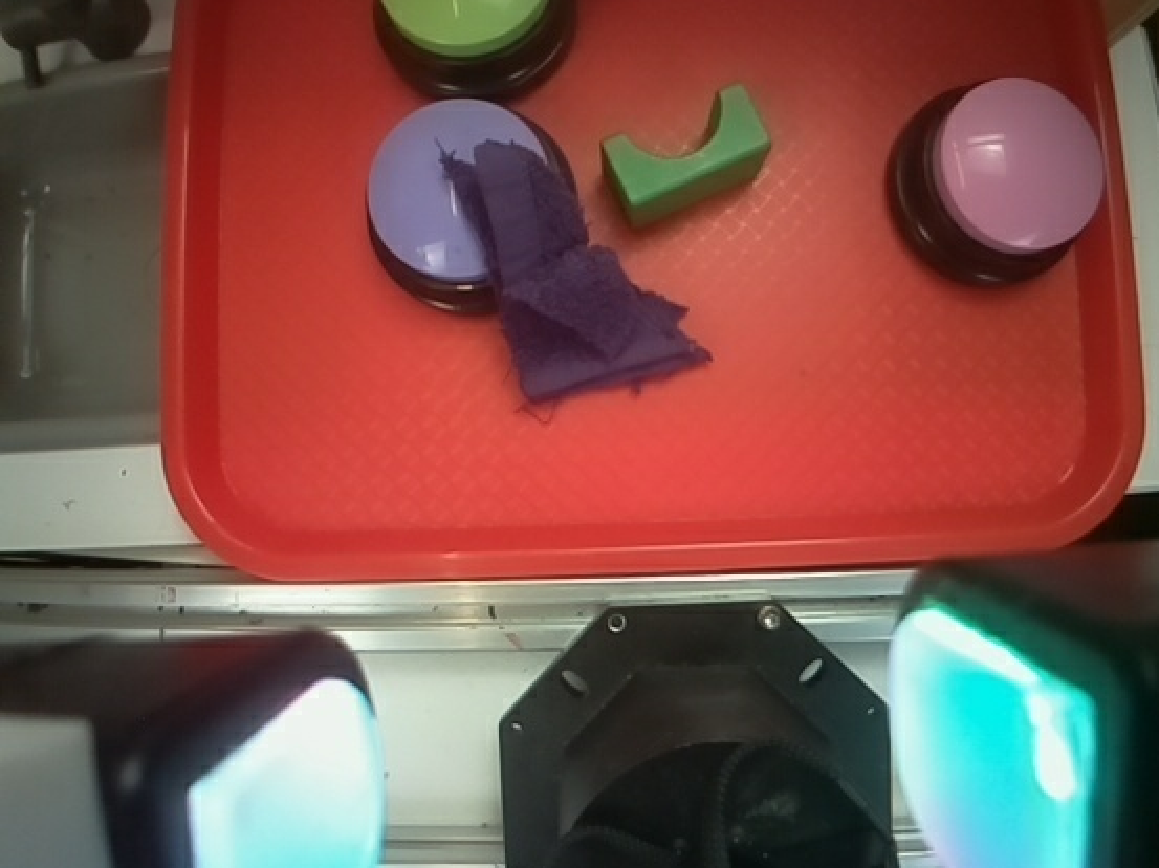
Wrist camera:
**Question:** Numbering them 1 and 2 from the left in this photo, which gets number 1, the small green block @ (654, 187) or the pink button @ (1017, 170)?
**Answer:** the small green block

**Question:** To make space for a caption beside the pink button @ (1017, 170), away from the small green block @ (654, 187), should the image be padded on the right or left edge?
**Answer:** right

